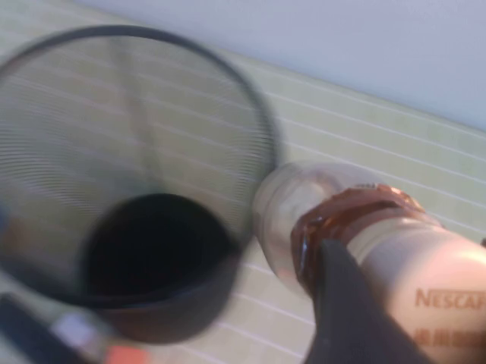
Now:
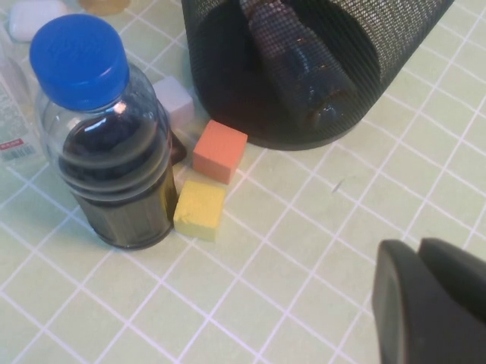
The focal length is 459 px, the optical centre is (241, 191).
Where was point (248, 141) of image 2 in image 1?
[129, 339]
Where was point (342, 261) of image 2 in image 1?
out of view
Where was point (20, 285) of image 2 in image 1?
out of view
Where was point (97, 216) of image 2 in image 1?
out of view
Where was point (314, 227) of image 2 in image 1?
out of view
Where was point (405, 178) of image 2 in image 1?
[262, 328]
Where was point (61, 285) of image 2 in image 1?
out of view
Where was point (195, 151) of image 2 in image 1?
out of view
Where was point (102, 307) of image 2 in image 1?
out of view
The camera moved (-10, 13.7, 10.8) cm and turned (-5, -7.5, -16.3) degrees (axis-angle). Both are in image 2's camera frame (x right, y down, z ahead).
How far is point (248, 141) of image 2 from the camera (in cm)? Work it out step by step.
In image 1: (129, 339)
Lens distortion: small
With the camera's turn undone = (129, 339) rotated by (5, 7.5, 16.3) degrees = (162, 266)
Disparity in y = 266 − 141 = 125 px
Pixels from centre = 266 − 191 = 75 px
Depth = (focal length × move down − pixels from centre × move ahead) ÷ disparity = (459 × 13.7 − 75 × 10.8) ÷ 125 = (6288.3 − 810) ÷ 125 = 5478.3 ÷ 125 = 43.8 cm
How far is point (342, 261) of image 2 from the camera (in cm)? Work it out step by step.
In image 1: out of view, so can't triangulate
Depth by eye ≈ 40.4 cm
